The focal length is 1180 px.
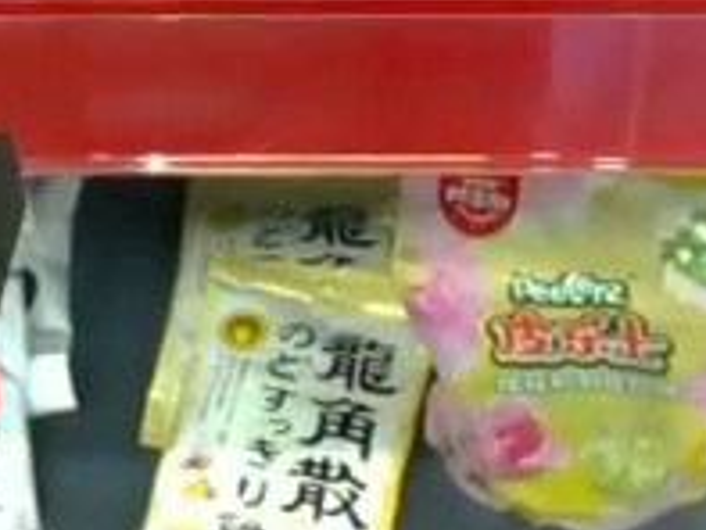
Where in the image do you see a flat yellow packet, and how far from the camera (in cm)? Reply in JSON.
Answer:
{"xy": [309, 413], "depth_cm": 62.2}

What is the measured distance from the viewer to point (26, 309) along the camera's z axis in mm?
652

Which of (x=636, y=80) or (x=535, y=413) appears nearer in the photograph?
(x=636, y=80)

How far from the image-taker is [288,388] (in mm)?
629

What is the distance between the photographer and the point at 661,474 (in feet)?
1.870

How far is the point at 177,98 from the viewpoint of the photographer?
25.2 centimetres

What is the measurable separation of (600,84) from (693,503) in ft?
1.373

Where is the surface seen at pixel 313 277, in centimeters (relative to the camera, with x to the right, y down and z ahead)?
(-2.3, 0.7, 66.8)

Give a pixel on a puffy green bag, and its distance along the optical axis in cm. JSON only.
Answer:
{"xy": [614, 341], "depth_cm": 51.5}

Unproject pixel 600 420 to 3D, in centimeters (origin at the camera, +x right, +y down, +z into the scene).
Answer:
(11.4, 7.2, 54.7)

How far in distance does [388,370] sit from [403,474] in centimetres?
5.5

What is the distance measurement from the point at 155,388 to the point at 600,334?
10.19 inches

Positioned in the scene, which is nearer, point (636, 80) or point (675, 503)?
point (636, 80)

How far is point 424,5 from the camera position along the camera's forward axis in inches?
9.47

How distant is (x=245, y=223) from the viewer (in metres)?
0.698

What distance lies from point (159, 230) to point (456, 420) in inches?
9.52

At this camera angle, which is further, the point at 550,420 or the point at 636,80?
the point at 550,420

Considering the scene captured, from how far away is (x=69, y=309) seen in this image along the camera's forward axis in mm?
694

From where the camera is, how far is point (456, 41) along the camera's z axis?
244 millimetres
